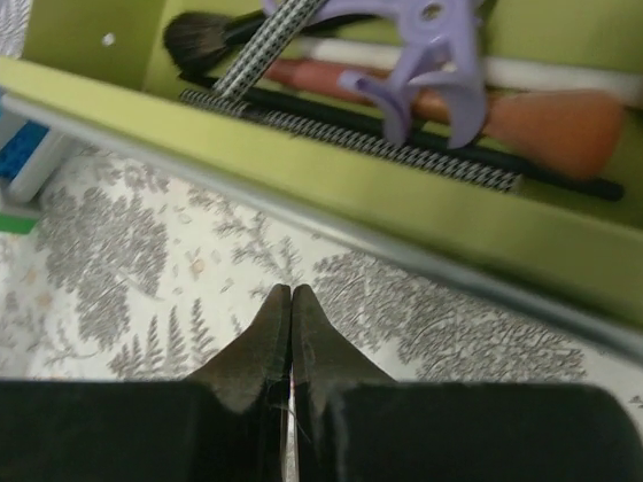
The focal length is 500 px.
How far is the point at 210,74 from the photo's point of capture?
188 millimetres

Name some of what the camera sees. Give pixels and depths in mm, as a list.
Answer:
- drawer (378, 184): 92 mm

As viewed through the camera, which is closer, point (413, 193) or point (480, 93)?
point (413, 193)

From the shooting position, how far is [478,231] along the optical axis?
83 millimetres

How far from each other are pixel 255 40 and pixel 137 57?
0.08 m

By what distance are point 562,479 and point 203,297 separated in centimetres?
26.5

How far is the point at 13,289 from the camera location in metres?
0.39

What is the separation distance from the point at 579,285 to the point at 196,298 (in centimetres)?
23.8

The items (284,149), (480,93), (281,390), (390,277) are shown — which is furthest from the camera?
(390,277)

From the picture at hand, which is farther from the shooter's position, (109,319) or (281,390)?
(109,319)

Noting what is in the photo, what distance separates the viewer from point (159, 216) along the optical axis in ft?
1.01

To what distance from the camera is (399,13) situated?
0.13 meters

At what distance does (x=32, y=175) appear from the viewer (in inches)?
13.90

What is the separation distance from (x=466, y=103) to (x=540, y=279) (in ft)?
0.20

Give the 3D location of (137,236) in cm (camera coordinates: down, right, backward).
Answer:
(-0.3, -12.1, -31.8)

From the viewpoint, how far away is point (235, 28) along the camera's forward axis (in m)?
0.17

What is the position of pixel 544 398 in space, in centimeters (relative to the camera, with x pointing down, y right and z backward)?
(1.1, 1.5, -3.4)

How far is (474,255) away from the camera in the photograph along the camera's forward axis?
8.4cm
